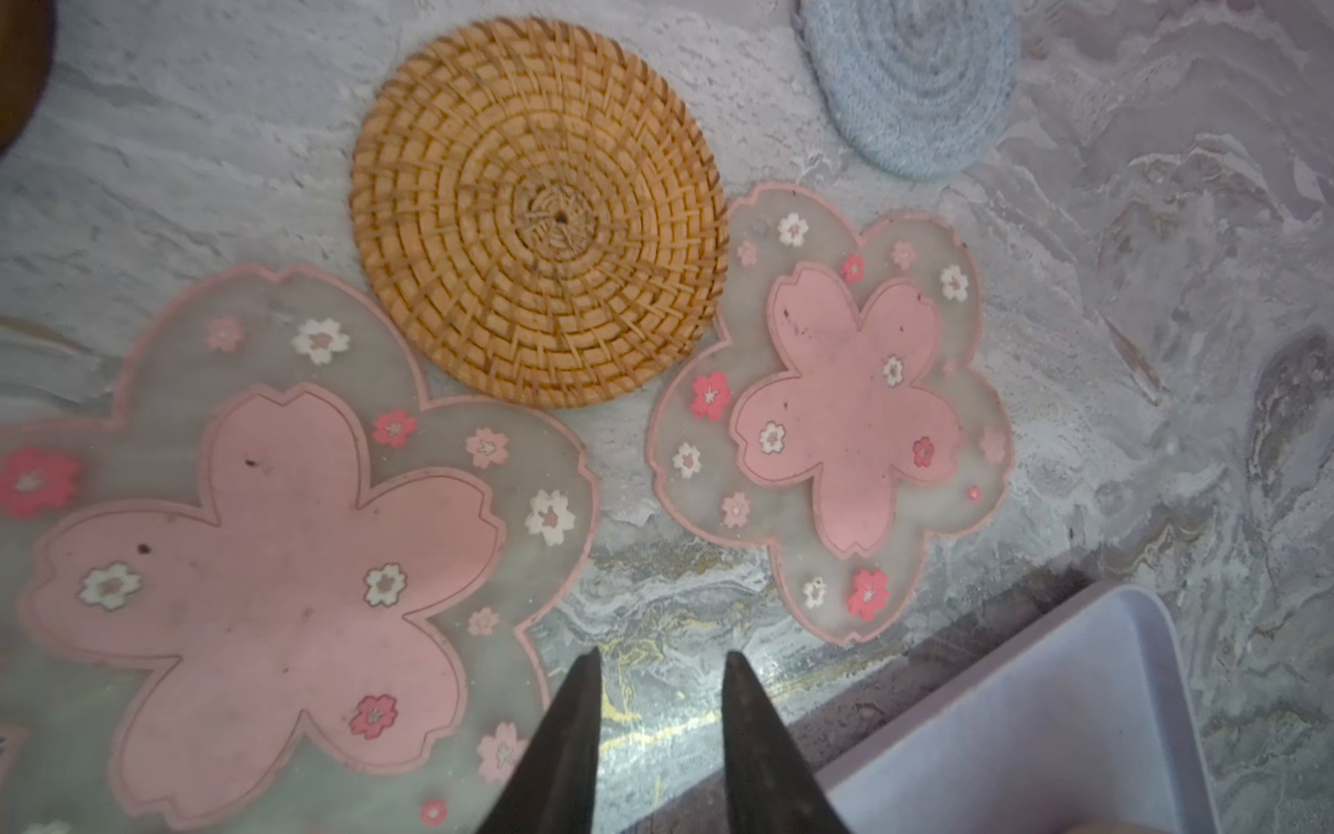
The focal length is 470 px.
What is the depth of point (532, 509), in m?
0.14
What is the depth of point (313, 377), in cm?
12.3
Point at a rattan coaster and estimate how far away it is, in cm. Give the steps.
Location: (539, 206)
Endpoints: (386, 308), (691, 117)
Size in the image = √((691 − 386)² + (308 − 117)²) = 360 px
True size ≈ 10.7 cm
Distance from the camera = focal length × true size ÷ size in the image = 470 × 10.7 ÷ 360 = 14.0 cm
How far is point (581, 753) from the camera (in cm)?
7.2
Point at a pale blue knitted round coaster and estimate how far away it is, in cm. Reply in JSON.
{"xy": [914, 62], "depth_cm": 18.1}
